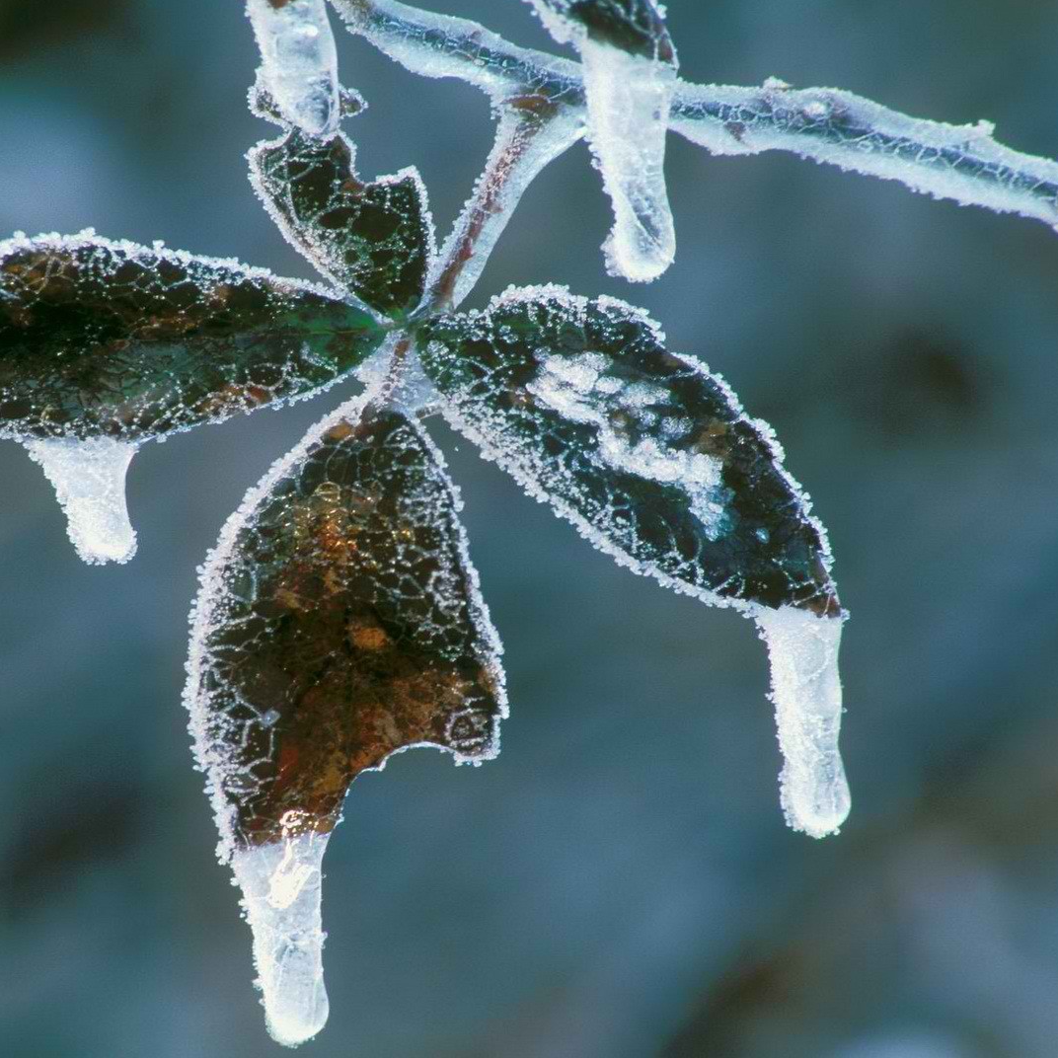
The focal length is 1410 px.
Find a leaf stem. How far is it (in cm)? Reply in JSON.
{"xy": [499, 189], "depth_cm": 11.0}
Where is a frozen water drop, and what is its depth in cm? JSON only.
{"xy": [632, 156], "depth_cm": 9.8}
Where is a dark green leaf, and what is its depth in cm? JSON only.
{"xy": [108, 336], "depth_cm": 10.4}
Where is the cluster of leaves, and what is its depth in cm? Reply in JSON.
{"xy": [369, 480], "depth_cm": 10.8}
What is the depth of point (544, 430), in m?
0.105
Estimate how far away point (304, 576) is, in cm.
10.6
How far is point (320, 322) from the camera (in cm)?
10.7
